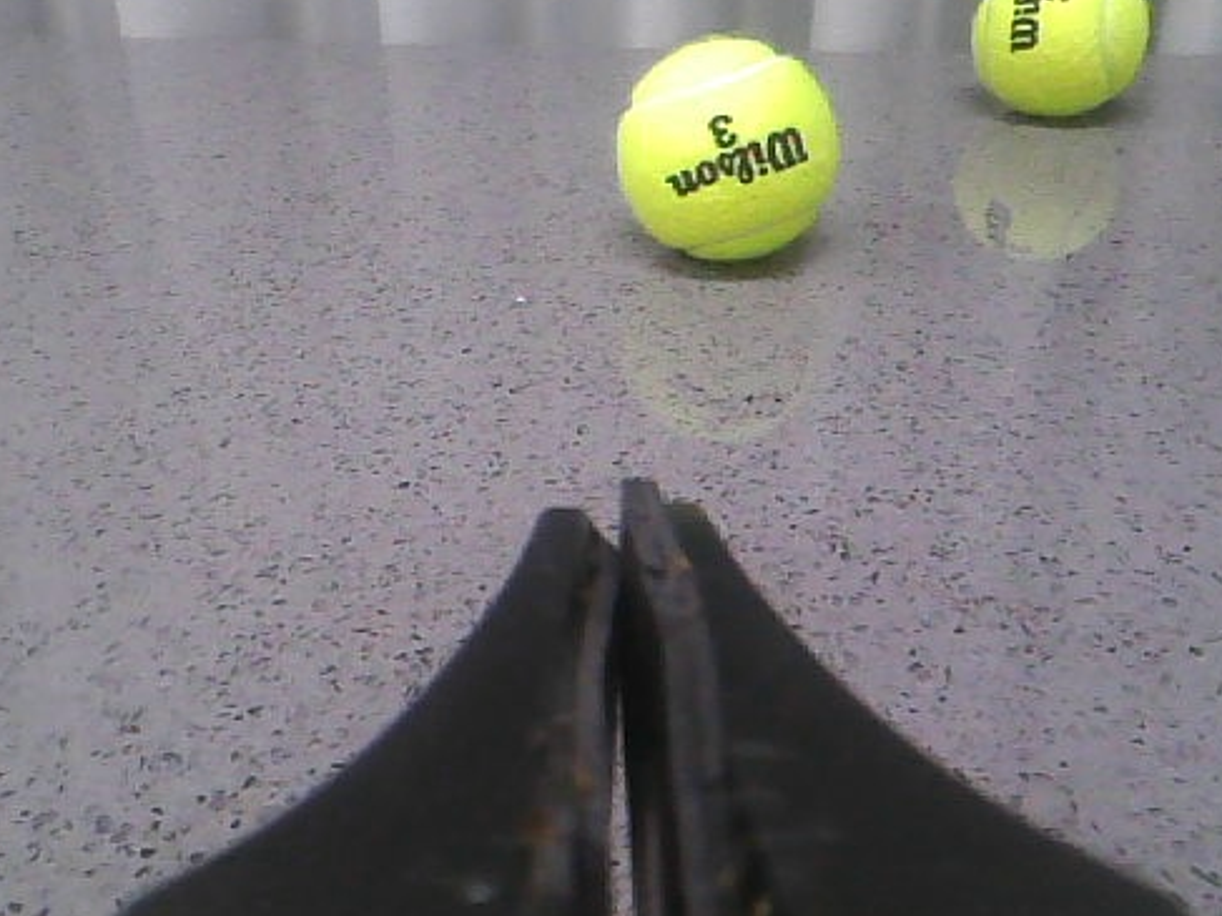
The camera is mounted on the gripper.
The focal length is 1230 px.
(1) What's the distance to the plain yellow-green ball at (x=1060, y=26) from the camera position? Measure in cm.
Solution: About 48.4 cm
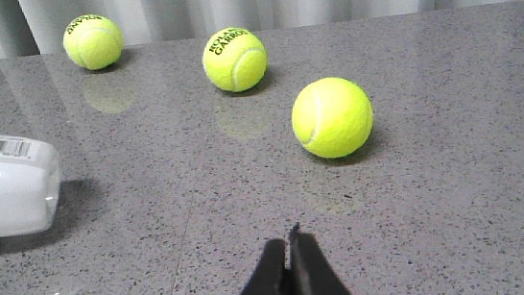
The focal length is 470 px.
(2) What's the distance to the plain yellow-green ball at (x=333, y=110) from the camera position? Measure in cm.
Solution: About 36.7 cm
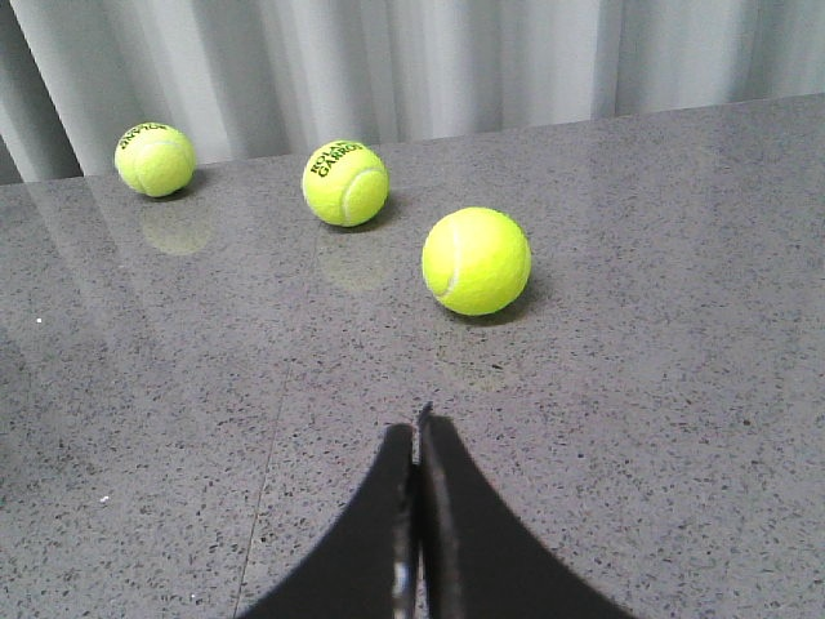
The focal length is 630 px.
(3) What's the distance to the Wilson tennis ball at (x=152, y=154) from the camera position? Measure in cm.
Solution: About 56.3 cm
